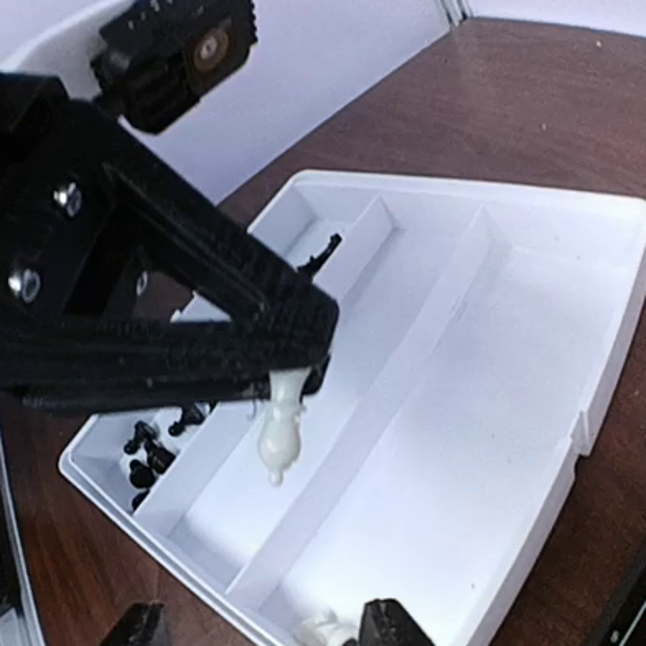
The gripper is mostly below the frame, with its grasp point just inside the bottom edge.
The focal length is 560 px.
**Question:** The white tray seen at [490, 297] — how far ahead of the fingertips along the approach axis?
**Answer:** 8.9 inches

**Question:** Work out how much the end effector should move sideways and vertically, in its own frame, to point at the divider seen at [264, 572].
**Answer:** 0.1 inches right, 4.7 inches down

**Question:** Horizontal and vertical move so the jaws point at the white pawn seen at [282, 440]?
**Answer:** 0.2 inches right, 0.5 inches up

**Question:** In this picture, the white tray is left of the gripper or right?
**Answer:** Right

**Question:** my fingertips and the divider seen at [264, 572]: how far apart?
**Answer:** 6.6 inches

